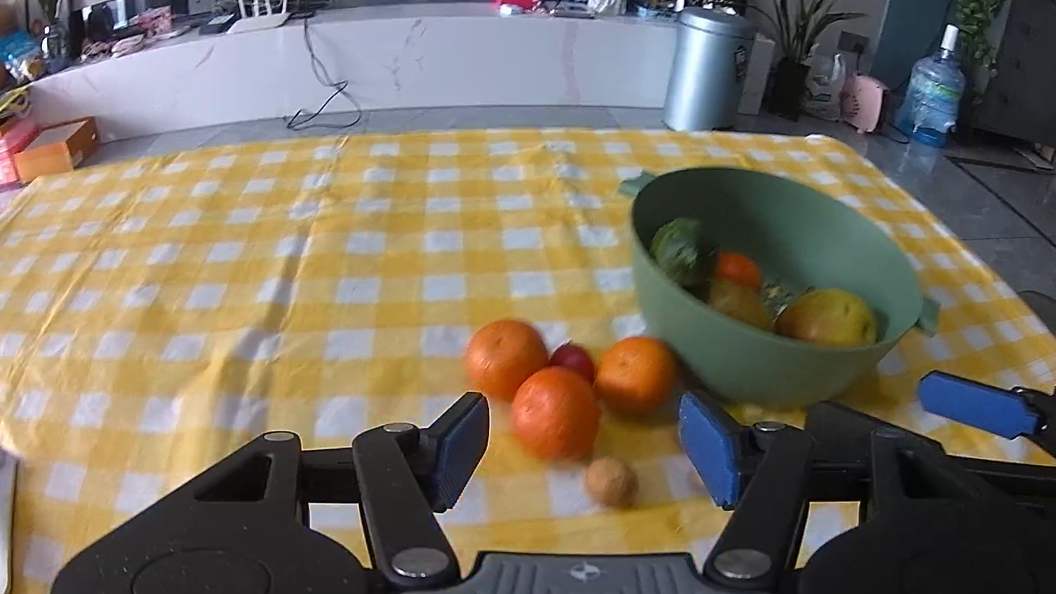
Suppose the wrist-camera picture is spun 180 degrees. Of the small brown round fruit @ x=611, y=483 or the small red fruit @ x=571, y=353, which ends up closer to the image's top?
A. the small red fruit B. the small brown round fruit
B
Reading the image line by line, starting at the top like a page of text, which of the small brown round fruit @ x=611, y=483 or the small red fruit @ x=571, y=353 comes earlier?
A. the small brown round fruit B. the small red fruit
B
Standing equally far from each, which of the small brown round fruit @ x=611, y=483 or the large orange @ x=554, y=410 would call for the shorter focal length to fill the shot?
A. the large orange B. the small brown round fruit
A
